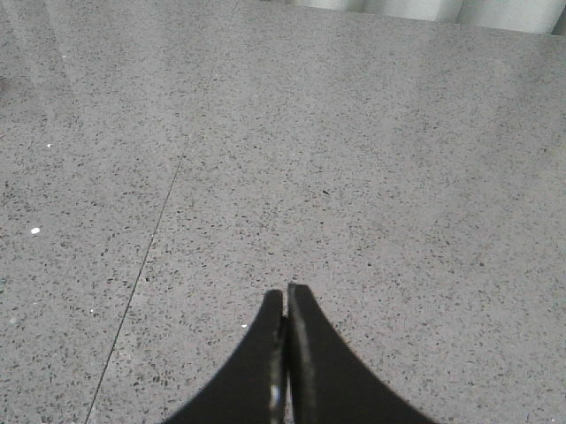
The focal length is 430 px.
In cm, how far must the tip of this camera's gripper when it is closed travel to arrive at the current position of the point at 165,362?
16.1

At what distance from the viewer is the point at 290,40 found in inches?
20.86

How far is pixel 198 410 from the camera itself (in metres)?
0.07

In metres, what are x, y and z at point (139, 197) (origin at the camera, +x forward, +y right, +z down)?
(0.334, -0.108, -0.003)

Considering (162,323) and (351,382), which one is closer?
(351,382)

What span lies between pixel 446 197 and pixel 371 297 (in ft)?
0.41

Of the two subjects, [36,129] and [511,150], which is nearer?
[36,129]

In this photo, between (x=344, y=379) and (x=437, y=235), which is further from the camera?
(x=437, y=235)

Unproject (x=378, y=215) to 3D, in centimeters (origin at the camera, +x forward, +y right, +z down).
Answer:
(34.3, 7.7, 1.0)

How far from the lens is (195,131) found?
0.39 metres

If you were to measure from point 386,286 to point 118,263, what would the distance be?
0.596 feet

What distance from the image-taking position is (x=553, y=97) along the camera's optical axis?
0.49 metres

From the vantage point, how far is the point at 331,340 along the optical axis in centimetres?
8.5

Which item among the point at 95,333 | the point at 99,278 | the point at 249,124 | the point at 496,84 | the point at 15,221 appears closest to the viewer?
the point at 95,333

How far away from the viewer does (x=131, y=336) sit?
25.8 centimetres

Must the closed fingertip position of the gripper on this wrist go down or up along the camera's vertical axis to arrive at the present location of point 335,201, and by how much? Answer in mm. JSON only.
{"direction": "up", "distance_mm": 32}

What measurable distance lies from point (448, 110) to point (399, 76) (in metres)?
0.07

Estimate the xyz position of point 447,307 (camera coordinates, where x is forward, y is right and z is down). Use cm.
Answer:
(29.1, 11.1, 7.0)

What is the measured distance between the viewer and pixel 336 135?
1.341ft

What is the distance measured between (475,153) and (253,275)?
24.9 centimetres

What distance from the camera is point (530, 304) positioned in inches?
11.77

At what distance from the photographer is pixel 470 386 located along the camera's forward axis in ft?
0.84

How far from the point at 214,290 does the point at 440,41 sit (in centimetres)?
45.6

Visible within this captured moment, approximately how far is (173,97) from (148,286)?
0.21 metres

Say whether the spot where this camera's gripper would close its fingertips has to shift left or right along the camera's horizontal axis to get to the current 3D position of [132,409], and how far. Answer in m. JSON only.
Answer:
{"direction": "left", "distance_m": 0.081}

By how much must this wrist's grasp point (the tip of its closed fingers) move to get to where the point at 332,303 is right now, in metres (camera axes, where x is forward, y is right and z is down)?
(0.169, 0.032, 0.035)

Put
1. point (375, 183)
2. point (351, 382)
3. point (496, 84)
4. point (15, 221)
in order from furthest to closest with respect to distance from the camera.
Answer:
point (496, 84) > point (375, 183) > point (15, 221) > point (351, 382)
